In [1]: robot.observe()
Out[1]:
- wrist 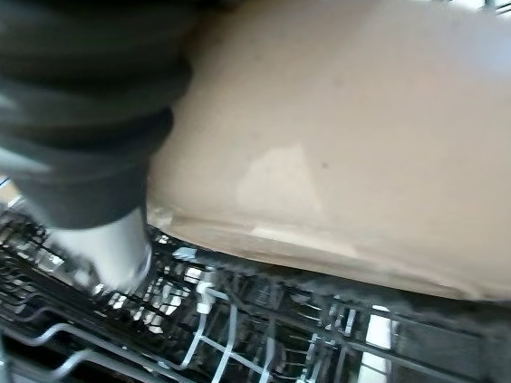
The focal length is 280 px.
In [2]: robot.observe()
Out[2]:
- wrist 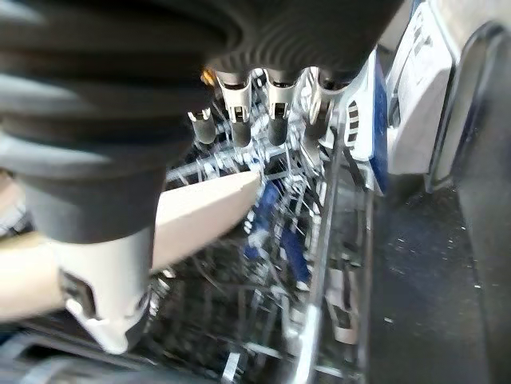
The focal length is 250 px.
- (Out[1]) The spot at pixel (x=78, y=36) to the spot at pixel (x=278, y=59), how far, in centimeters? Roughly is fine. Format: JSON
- {"value_cm": 5}
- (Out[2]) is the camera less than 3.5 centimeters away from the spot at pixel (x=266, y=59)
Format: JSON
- {"value": false}
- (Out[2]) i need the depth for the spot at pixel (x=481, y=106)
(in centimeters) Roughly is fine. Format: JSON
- {"value_cm": 14}
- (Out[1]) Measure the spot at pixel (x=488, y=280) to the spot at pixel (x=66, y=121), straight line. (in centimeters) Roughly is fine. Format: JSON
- {"value_cm": 12}
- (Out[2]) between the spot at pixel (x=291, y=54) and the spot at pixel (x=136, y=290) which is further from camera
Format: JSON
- {"value": "spot at pixel (x=136, y=290)"}
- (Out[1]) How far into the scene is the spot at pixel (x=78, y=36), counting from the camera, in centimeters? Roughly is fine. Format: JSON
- {"value_cm": 5}
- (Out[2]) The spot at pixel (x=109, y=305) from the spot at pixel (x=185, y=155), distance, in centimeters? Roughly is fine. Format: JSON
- {"value_cm": 6}
